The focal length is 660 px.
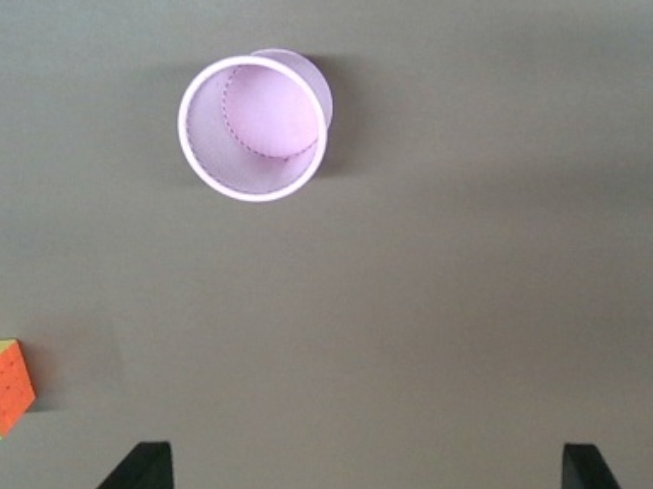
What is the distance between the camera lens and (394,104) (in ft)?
1.613

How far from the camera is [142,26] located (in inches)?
19.19

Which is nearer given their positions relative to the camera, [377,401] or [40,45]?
[40,45]

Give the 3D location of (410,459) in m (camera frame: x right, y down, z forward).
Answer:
(0.078, 0.197, 0.604)

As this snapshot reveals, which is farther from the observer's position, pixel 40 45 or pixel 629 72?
pixel 40 45

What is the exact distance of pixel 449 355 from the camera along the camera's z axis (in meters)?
0.563

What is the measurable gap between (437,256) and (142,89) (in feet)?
0.846

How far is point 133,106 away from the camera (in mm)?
509

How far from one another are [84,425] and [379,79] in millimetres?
400

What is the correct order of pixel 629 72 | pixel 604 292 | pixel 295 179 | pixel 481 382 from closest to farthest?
pixel 295 179
pixel 629 72
pixel 604 292
pixel 481 382

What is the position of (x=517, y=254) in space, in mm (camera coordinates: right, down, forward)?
(156, 8, 525)

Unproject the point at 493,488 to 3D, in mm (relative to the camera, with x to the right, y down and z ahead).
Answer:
(158, 230, 609)

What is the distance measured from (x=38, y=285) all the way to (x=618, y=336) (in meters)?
0.486

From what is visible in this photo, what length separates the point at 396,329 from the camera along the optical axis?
55.8cm

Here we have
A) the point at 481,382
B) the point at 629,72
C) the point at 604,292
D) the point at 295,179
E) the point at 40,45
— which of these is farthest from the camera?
the point at 481,382

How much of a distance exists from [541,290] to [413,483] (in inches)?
8.77

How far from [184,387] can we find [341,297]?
162 mm

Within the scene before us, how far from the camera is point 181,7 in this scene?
481 mm

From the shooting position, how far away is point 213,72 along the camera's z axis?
15.46 inches

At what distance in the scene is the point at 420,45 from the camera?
475 millimetres

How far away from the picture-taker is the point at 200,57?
1.613ft

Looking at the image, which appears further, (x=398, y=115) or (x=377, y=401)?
(x=377, y=401)

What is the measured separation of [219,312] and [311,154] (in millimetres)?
171
